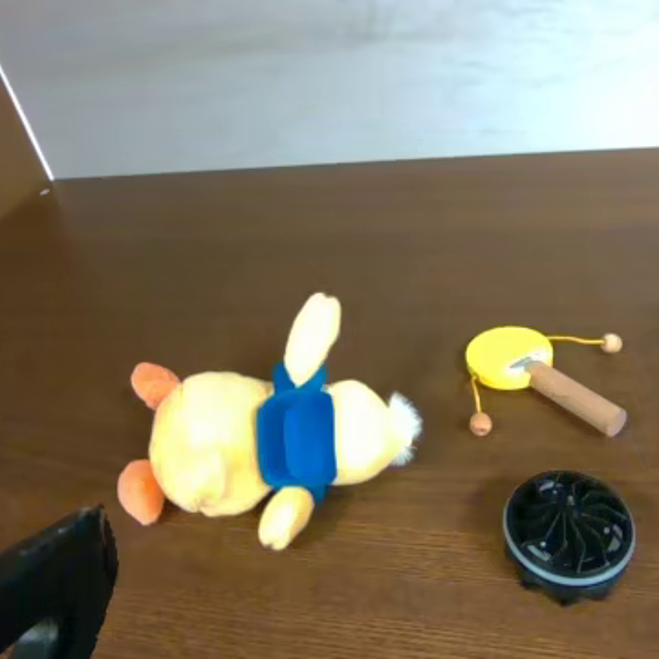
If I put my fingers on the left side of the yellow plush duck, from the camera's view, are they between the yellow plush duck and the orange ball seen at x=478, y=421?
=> no
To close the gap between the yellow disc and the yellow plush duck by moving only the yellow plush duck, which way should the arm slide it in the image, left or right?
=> right
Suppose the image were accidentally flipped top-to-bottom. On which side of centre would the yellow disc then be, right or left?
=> right
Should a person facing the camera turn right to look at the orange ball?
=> no
